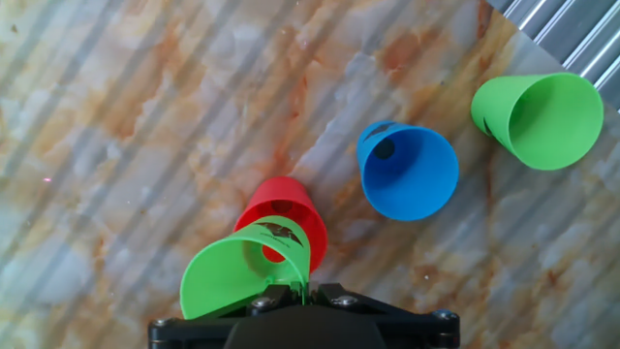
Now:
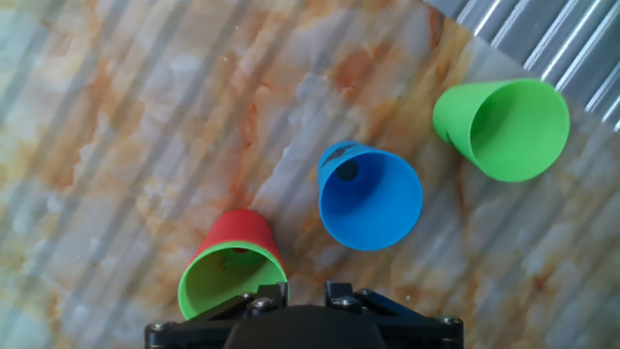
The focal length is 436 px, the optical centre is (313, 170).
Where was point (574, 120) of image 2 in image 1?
[606, 122]
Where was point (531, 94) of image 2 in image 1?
[569, 88]
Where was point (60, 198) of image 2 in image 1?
[120, 146]
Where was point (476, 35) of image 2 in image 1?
[520, 30]
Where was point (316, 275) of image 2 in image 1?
[343, 246]
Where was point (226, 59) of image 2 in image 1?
[284, 32]
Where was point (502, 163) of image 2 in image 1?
[534, 153]
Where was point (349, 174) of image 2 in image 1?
[384, 153]
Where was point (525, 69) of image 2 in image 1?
[564, 67]
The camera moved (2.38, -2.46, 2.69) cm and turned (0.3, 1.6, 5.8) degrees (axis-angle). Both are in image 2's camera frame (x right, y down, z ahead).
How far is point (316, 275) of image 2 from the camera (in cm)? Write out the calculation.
Match in image 1: (343, 246)
Lens distortion: small
Without the rotation = (343, 246) rotated by (-0.3, -1.6, -5.8) degrees = (338, 245)
Shift in y = 245 − 275 = -30 px
Pixels from centre = 245 − 170 = 75 px
Depth = (focal length × move down − pixels from centre × move ahead) / shift = (436 × (-2.46) − 75 × 2.69) / (-30) = (-1072.56 − 201.75) / (-30) = -1274.31 / (-30) = 42.5 cm
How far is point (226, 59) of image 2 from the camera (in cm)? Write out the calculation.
Match in image 1: (284, 32)
Lens distortion: small
Without the rotation = (284, 32) rotated by (-0.3, -1.6, -5.8) degrees = (258, 38)
Shift in x = 258 − 226 = 32 px
Pixels from centre = 258 − 313 = -55 px
Depth = (focal length × move right − pixels from centre × move ahead) / shift = (436 × 2.38 − (-55) × 2.69) / 32 = (1037.68 − (-147.95)) / 32 = 1185.63 / 32 = 37.1 cm
